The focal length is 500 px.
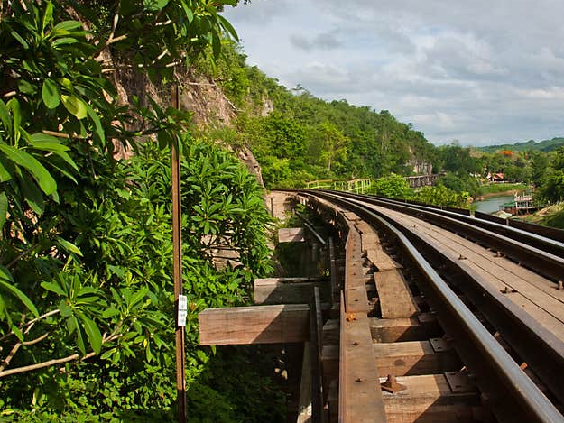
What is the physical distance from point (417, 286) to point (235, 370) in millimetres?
4309

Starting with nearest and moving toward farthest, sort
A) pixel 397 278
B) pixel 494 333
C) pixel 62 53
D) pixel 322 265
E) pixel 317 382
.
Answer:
1. pixel 62 53
2. pixel 494 333
3. pixel 317 382
4. pixel 397 278
5. pixel 322 265

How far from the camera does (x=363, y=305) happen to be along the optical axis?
3.29m

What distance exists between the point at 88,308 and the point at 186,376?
3857 mm

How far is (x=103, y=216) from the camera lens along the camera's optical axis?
4501 millimetres

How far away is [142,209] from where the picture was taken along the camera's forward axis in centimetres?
596

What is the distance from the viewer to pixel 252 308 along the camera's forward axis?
4804 millimetres

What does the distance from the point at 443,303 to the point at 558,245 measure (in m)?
2.69

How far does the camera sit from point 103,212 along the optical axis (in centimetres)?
446

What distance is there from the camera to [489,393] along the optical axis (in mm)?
2025

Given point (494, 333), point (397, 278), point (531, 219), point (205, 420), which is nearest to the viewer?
point (494, 333)

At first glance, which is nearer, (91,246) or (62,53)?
(62,53)

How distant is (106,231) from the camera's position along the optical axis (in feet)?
15.7

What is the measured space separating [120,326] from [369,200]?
698 inches

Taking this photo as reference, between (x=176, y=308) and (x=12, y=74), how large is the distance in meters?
2.46

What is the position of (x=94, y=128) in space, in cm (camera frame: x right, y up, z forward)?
(-91, 40, 253)

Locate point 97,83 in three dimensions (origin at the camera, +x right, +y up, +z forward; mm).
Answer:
(-874, 605, 2490)

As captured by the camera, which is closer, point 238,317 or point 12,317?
point 12,317

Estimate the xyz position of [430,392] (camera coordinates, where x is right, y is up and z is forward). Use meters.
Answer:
(0.68, -0.83, 2.18)

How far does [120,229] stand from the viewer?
5070 millimetres

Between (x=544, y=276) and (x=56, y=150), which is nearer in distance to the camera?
(x=56, y=150)

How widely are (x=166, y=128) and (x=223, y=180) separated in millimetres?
4598

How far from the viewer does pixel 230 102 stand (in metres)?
33.8
